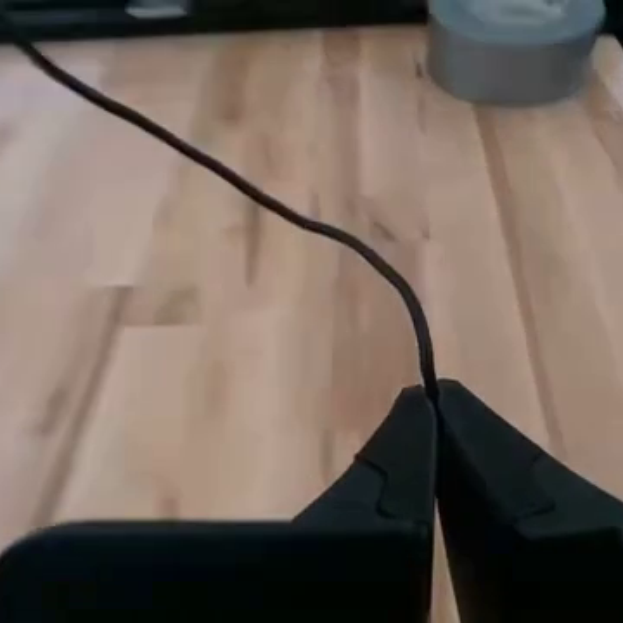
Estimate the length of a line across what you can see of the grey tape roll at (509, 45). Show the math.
Real size ≈ 12.2 cm
Opposite edges: (428, 52), (589, 52)
Size in the image = 589 - 428 = 161 px
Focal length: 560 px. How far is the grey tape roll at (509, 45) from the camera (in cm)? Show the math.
Distance from the camera = focal length · real size / size in the image = 560 · 12.2 / 161 = 42.4 cm
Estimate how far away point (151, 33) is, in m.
0.53
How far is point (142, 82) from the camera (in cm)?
47.8
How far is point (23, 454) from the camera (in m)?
0.27
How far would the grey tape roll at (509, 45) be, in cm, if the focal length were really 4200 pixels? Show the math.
Distance from the camera = focal length · real size / size in the image = 4200 · 12.2 / 161 = 318.3 cm
